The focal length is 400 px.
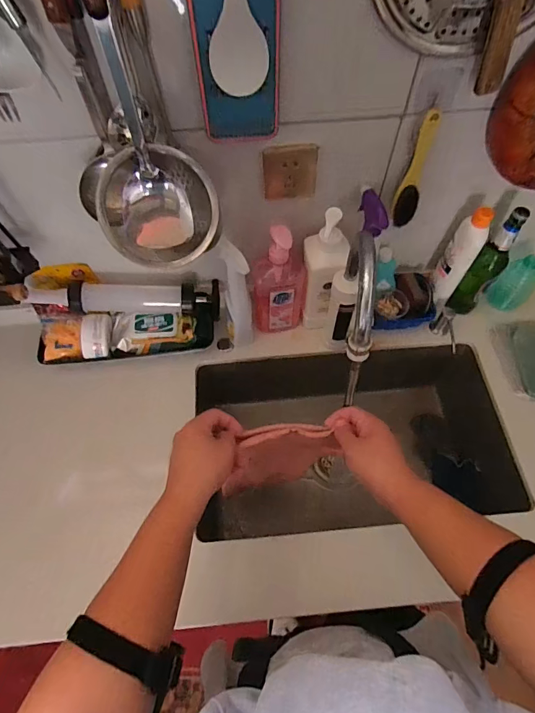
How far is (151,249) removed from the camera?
1.866 ft

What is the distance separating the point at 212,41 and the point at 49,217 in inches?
15.87

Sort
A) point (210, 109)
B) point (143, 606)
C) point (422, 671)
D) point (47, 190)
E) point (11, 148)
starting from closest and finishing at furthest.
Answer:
point (422, 671), point (143, 606), point (210, 109), point (11, 148), point (47, 190)

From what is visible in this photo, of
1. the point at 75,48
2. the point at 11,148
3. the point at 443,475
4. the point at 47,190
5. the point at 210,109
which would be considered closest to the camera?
the point at 75,48

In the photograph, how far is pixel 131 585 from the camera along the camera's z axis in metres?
0.397

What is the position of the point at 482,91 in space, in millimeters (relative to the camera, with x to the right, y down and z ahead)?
(281, -347, 523)

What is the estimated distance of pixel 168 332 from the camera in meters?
0.834

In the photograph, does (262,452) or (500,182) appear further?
(500,182)

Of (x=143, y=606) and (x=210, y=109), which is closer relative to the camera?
(x=143, y=606)

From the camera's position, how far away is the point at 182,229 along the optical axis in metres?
0.545

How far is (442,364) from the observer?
1.036 metres

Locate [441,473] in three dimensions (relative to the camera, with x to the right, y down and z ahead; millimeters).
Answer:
(418, 280, 959)

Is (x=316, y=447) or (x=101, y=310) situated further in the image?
(x=101, y=310)

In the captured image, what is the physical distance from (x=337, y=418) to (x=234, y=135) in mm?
427

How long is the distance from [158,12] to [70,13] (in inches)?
3.64

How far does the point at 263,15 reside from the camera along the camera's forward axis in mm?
440

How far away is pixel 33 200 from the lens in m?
0.651

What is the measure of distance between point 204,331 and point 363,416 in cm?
39.4

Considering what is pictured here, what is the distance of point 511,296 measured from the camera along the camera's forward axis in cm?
87.6

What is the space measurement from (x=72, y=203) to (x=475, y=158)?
682 millimetres

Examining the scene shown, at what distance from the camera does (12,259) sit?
631mm

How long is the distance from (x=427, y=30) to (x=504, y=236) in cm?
37.8

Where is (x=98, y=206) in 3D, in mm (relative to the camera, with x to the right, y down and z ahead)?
(-221, -196, 523)
